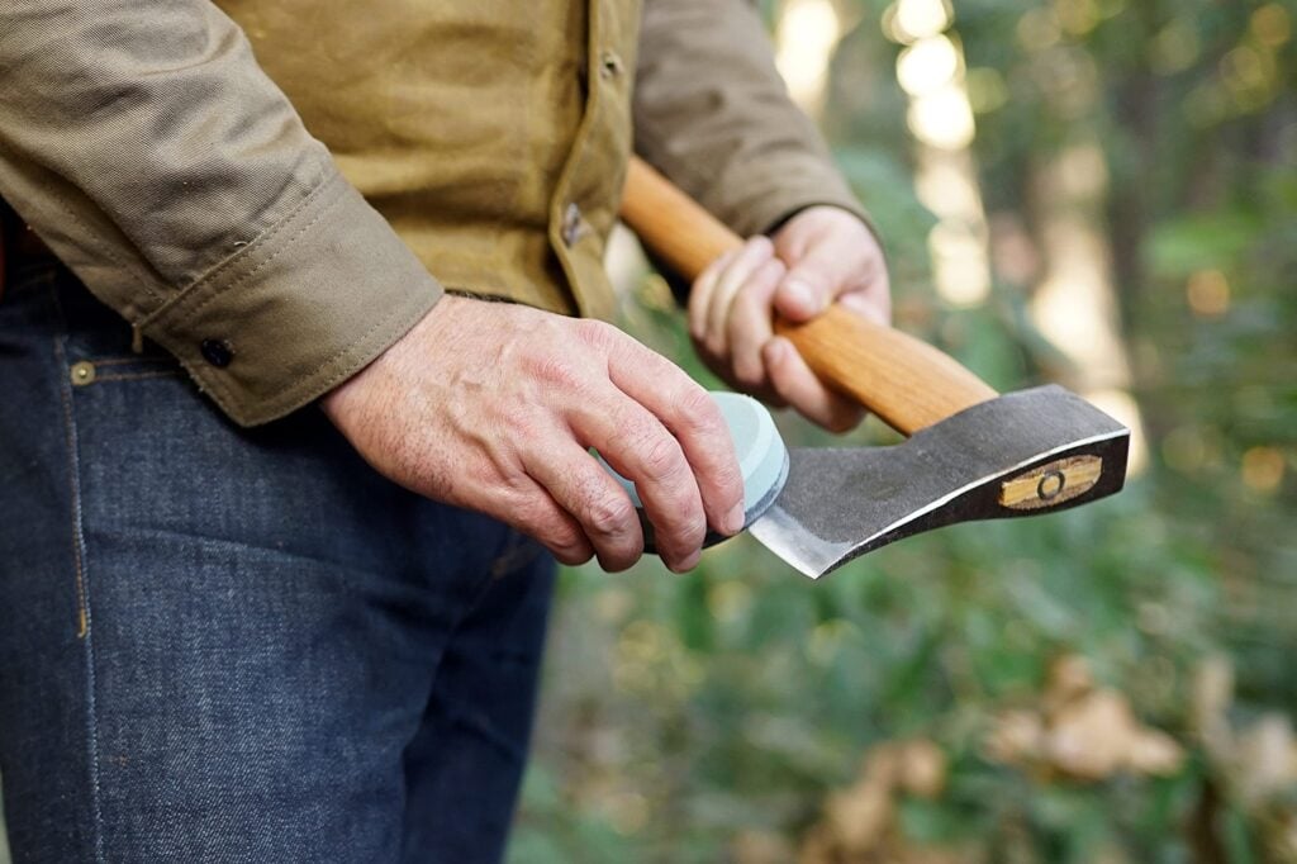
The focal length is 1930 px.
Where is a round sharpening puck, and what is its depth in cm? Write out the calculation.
Location: (750, 460)
Opposite edges: (645, 531), (778, 431)
Apparent size = sqrt((778 - 645)**2 + (531 - 431)**2) = 166 px
Actual size ~ 7.4 cm
Depth = focal length * actual size / apparent size = 1930 * 7.4 / 166 = 86.0 cm
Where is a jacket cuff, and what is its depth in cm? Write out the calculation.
Location: (298, 308)
Opposite edges: (188, 370), (403, 246)
Apparent size = sqrt((403 - 188)**2 + (370 - 246)**2) = 248 px
Actual size ~ 10.5 cm
Depth = focal length * actual size / apparent size = 1930 * 10.5 / 248 = 81.7 cm
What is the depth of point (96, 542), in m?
0.821
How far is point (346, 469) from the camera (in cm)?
87.7
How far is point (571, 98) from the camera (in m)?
0.941
